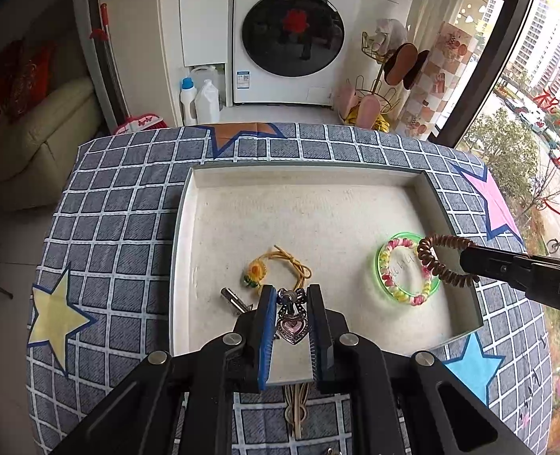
If I'm looking through this camera, how far away is the point at column 407, row 277?
(A) 23.2 centimetres
(B) 33.5 centimetres
(A)
Tell which is farther away: the washing machine at pixel column 293, row 33 or the beige hair clip at pixel column 297, row 407.
(A) the beige hair clip
(B) the washing machine
(B)
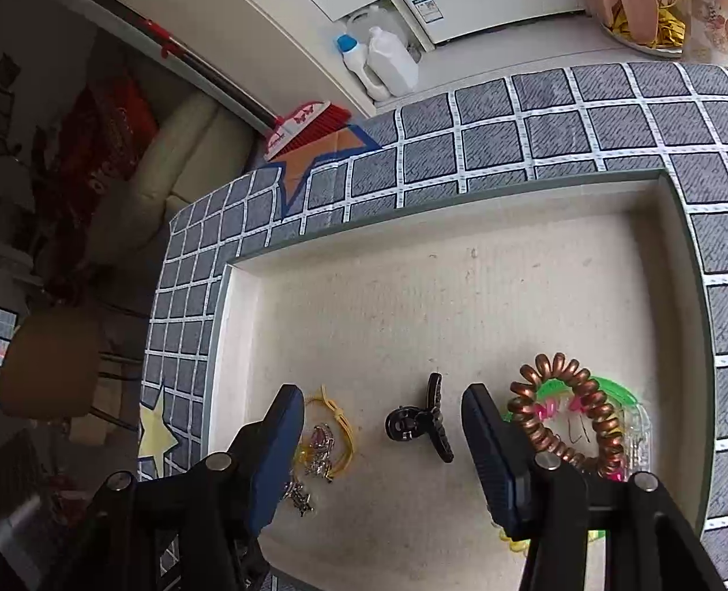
If I'm looking through this camera, how far away is the point at column 295, row 199?
(A) 29.1 centimetres
(B) 50.4 centimetres
(A)
Tell which is farther away: the point at column 281, row 510 or the point at column 279, row 410.
(A) the point at column 281, row 510
(B) the point at column 279, row 410
(A)
